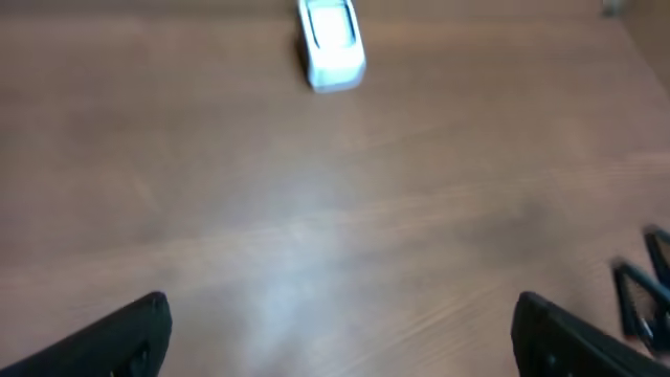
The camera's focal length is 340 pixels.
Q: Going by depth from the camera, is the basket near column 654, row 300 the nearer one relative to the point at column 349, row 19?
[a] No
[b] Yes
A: b
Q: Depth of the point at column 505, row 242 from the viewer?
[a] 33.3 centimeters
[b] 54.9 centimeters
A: b
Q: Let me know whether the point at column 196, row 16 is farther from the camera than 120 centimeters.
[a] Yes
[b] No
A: b
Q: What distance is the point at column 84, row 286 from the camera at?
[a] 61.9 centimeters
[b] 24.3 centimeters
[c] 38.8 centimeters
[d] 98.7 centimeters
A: c
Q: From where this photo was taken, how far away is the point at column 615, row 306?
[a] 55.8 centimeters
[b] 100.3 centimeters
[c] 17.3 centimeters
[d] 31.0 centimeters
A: a
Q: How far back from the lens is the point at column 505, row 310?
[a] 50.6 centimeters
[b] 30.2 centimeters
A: a
